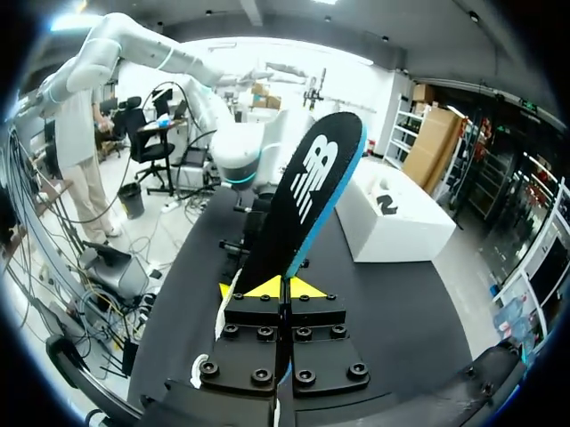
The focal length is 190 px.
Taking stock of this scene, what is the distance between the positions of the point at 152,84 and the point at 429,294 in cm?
573.6

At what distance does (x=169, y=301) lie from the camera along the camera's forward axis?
0.874ft

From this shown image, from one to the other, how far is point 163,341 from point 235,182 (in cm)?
34.6

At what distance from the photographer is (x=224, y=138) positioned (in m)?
0.337

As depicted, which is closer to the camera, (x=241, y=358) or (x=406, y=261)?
(x=241, y=358)

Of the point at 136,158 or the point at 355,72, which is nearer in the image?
the point at 136,158

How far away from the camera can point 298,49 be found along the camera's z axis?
10.661 feet

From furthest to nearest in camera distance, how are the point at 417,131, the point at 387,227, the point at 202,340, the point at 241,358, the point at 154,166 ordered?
the point at 417,131
the point at 154,166
the point at 387,227
the point at 202,340
the point at 241,358

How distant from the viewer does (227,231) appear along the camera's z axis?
0.446 metres

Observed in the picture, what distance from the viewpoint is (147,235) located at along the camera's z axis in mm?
1294

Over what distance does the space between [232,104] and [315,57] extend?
2.291 m

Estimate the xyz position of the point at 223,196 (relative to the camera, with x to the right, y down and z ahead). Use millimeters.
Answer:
(-199, -43, 571)

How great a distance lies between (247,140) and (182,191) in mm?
1822

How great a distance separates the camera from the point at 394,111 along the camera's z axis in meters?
3.815

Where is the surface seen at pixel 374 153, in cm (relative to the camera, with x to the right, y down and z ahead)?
(229.9, -147.2, 440.0)

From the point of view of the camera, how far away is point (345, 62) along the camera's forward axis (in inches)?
131.77

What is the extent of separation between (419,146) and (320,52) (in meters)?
3.089

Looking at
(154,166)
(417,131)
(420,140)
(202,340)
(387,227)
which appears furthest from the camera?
(417,131)

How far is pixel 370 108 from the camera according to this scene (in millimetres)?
3508

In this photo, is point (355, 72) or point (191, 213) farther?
point (355, 72)

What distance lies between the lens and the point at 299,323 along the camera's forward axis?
0.073 metres

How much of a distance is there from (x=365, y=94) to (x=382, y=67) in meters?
1.025

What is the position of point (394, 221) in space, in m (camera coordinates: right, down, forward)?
(0.226, 0.025, 0.346)
